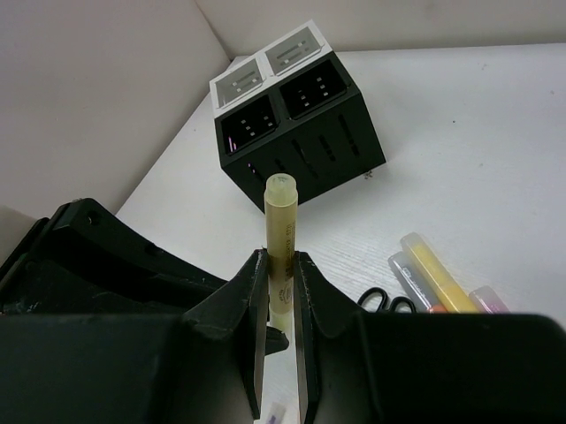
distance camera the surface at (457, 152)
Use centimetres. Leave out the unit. 44
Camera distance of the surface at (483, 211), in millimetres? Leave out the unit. 386
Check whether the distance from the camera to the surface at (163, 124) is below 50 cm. no
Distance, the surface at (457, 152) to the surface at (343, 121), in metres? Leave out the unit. 0.15
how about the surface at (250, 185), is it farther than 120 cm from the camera no
